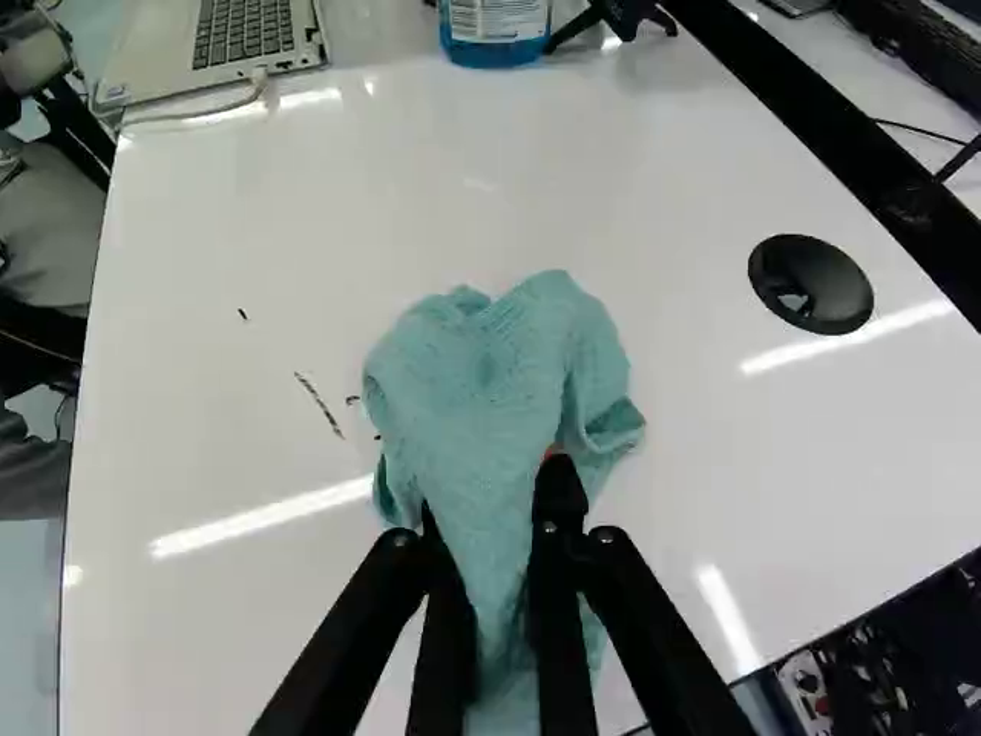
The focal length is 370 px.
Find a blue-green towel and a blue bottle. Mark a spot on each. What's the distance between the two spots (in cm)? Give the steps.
Blue-green towel: at (479, 382), depth ≈ 15.2 cm
Blue bottle: at (485, 34), depth ≈ 33.9 cm
Difference across the image ≈ 32.9 cm
Depth difference = 33.9 - 15.2 = 18.7 cm
Straight-line distance = √(difference across the image² + depth difference²) = √(32.9² + 18.7²) = 37.8 cm
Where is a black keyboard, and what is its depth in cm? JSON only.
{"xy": [236, 29], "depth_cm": 36.8}
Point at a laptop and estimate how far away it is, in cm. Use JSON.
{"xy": [178, 46], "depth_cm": 35.8}
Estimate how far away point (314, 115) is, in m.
0.334
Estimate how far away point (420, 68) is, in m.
0.366
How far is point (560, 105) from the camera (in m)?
0.344
